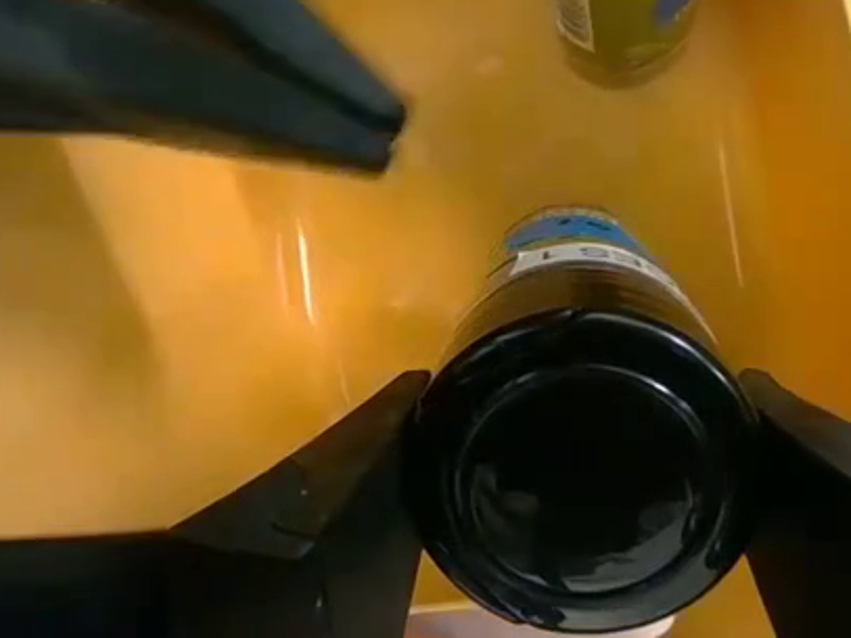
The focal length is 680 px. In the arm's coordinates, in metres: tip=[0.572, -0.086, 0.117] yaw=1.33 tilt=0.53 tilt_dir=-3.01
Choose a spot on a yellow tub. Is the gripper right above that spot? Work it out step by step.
Yellow tub: at (149, 323)
Going straight down, the gripper lands at: (582, 396)
Offset right in the picture ≈ -0.110 m
Offset up in the picture ≈ 0.015 m
Picture right, in the arm's axes = (cos(yaw), sin(yaw)) = (cos(1.33), sin(1.33)) = (0.238, 0.971)
Picture up, in the arm's axes = (-sin(yaw), cos(yaw)) = (-0.971, 0.238)
Move = offset right · picture right + offset up · picture up = -0.110 · (0.238, 0.971) + 0.015 · (-0.971, 0.238) = (-0.041, -0.103) m
Goal = tip + move = (0.572, -0.086) + (-0.041, -0.103) = (0.531, -0.189) m
Length of the move = √((-0.041)² + (-0.103)²) = 0.111 m
Lined up (within 0.02 m)? 0.111 ≥ 0.02, so no
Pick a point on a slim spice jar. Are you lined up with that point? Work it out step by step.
Slim spice jar: at (578, 469)
Going straight down, the gripper lands at: (582, 396)
Offset right in the picture ≈ 0.002 m
Offset up in the picture ≈ -0.008 m
Picture right, in the arm's axes = (cos(yaw), sin(yaw)) = (cos(1.33), sin(1.33)) = (0.238, 0.971)
Picture up, in the arm's axes = (-sin(yaw), cos(yaw)) = (-0.971, 0.238)
Move = offset right · picture right + offset up · picture up = 0.002 · (0.238, 0.971) + (-0.008) · (-0.971, 0.238) = (0.008, 0.000) m
Goal = tip + move = (0.572, -0.086) + (0.008, 0.000) = (0.580, -0.086) m
Length of the move = √(0.008² + 0.000²) = 0.008 m
Lined up (within 0.02 m)? 0.008 < 0.02, so yes
